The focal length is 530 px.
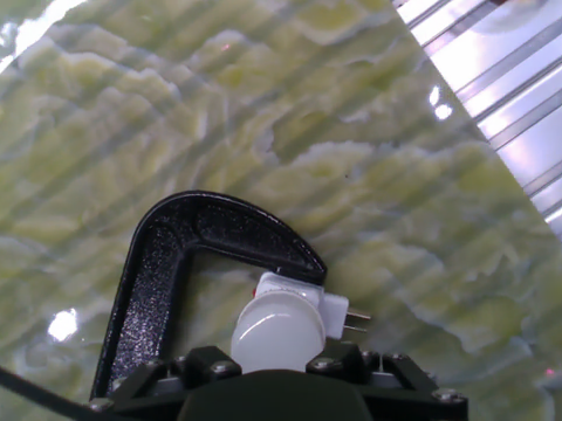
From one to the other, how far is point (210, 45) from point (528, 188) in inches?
9.54

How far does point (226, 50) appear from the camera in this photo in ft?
1.226

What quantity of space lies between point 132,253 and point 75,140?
0.307 ft

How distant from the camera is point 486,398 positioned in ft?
1.208

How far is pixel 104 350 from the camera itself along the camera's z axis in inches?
14.78

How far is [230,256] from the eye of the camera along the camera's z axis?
0.363 meters

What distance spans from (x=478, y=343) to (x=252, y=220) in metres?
0.178

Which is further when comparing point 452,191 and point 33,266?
point 33,266

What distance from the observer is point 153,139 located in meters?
0.380

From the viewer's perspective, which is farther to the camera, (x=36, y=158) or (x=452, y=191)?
(x=36, y=158)

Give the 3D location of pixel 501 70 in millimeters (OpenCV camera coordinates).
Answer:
(150, -95, 361)

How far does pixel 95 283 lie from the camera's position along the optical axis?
0.388m

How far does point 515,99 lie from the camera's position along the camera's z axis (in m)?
0.361

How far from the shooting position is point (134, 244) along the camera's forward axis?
1.216 ft

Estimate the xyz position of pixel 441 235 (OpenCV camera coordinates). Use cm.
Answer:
(11.1, 1.7, 36.6)

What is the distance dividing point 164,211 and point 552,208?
266 mm

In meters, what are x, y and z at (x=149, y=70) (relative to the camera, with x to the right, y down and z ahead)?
(-0.094, -0.100, 0.379)

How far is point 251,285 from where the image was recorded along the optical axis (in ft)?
1.247

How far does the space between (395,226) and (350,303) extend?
0.063 metres

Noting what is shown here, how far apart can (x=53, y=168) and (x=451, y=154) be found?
0.933 feet
